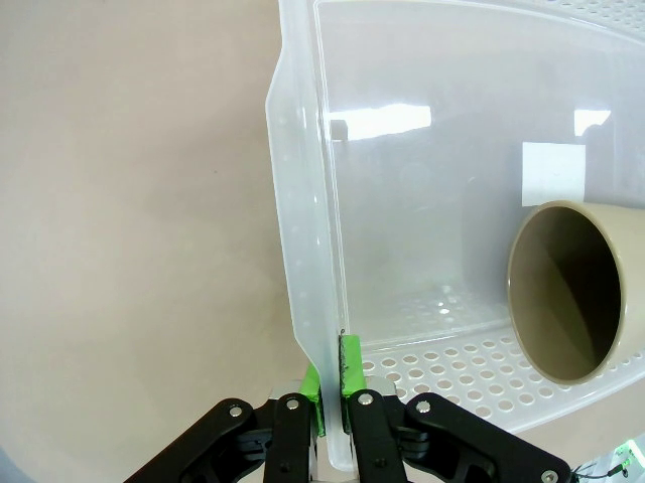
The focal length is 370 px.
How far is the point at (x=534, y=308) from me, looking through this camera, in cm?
~18.1 centimetres
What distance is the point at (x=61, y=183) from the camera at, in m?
~0.194 metres
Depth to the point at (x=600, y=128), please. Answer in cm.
~17.7 centimetres
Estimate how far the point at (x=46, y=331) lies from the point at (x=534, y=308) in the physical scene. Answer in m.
~0.341 metres
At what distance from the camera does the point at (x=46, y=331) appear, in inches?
~8.8 inches
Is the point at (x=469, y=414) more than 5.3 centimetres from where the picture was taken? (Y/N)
Y
